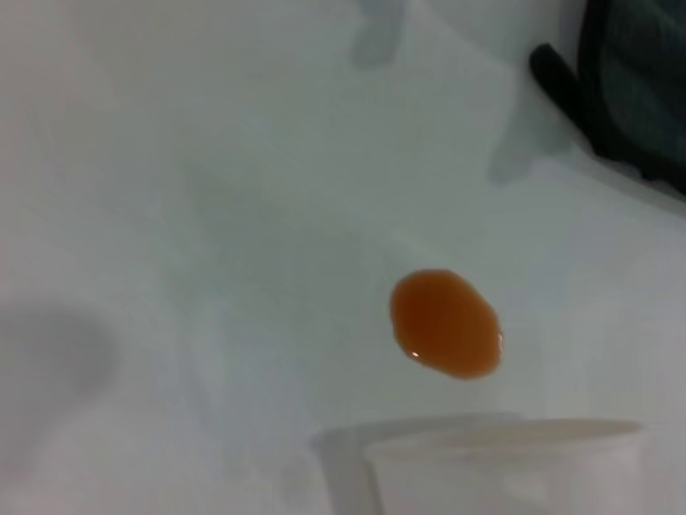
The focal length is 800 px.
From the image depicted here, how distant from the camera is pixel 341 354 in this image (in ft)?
0.839

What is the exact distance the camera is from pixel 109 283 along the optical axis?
0.239 metres

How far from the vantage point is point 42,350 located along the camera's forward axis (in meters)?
0.228

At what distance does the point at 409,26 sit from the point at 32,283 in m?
0.164

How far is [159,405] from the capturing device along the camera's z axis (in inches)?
9.20

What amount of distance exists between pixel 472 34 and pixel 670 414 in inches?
6.13

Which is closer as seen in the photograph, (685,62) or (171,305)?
(171,305)

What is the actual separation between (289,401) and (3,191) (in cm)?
10.7

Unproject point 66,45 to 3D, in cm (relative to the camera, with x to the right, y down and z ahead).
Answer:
(-8.9, -6.9, 25.6)

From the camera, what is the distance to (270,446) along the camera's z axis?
0.789 feet

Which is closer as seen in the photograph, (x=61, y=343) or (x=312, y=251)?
(x=61, y=343)

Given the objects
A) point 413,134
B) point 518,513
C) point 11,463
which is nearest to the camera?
point 11,463

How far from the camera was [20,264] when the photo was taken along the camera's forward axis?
23.2cm

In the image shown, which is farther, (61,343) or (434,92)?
(434,92)

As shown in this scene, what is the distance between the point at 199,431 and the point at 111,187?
0.080 m

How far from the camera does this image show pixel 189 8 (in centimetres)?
27.4

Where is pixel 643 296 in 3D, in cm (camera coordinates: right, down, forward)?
(10.9, 1.4, 29.9)

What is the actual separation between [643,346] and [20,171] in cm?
21.9

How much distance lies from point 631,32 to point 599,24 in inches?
0.55

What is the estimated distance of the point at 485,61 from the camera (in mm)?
308

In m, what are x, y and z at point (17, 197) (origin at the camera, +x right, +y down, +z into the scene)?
(-0.098, -0.018, 0.238)

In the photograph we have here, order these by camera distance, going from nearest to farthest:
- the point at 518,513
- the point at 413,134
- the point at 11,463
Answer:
1. the point at 11,463
2. the point at 518,513
3. the point at 413,134

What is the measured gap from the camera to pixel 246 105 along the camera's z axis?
10.65 inches
